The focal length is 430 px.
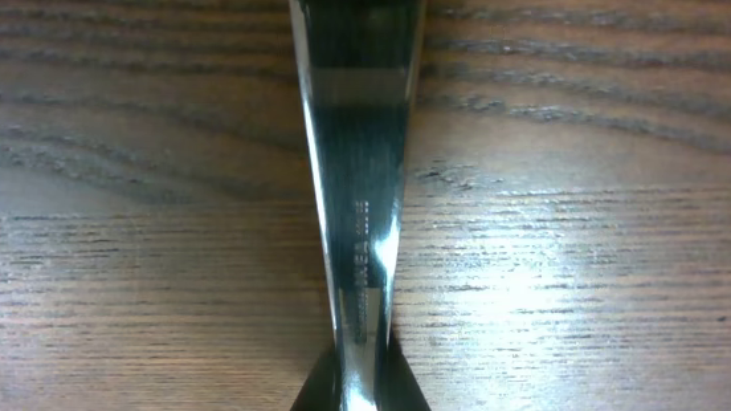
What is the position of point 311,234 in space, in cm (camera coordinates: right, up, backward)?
(-1.0, -0.5, -7.9)

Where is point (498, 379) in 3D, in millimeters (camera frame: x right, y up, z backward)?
(30, -40, -98)

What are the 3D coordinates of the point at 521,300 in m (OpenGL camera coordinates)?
(0.031, -0.019, -0.087)

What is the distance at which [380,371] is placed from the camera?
3.62 inches

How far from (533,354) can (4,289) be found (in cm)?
11.2

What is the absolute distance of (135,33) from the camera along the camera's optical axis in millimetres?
63

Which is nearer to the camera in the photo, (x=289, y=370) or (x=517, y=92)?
(x=517, y=92)

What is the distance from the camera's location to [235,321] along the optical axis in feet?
0.293

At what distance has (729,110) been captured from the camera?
69 mm

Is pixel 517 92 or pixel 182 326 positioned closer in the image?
pixel 517 92

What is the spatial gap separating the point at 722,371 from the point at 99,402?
14.5 centimetres

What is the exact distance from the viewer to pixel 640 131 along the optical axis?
70 mm

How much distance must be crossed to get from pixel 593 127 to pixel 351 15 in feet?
0.139

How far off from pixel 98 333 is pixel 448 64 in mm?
89

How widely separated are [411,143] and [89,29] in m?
0.052

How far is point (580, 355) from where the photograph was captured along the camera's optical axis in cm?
9.4

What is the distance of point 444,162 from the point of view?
0.073 meters

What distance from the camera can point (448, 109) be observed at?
0.225 ft

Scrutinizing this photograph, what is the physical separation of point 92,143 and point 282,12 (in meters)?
0.039

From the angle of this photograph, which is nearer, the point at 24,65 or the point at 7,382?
the point at 24,65

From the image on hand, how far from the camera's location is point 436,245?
0.264ft
